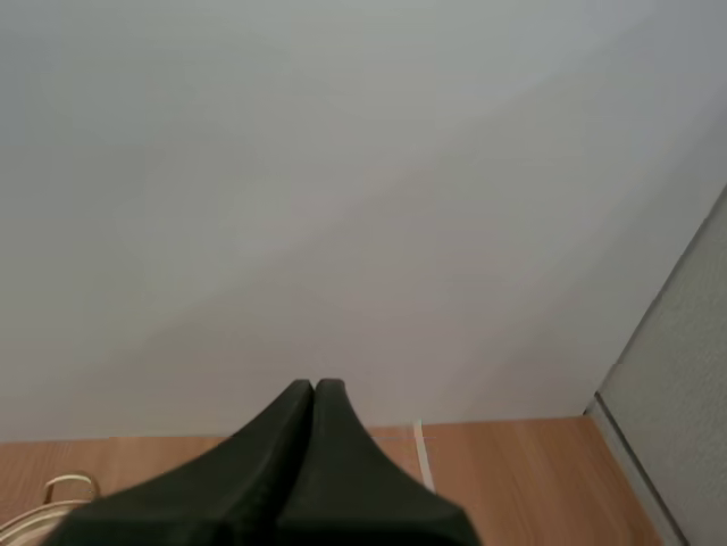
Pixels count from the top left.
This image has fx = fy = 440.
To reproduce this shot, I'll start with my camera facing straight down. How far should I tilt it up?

51°

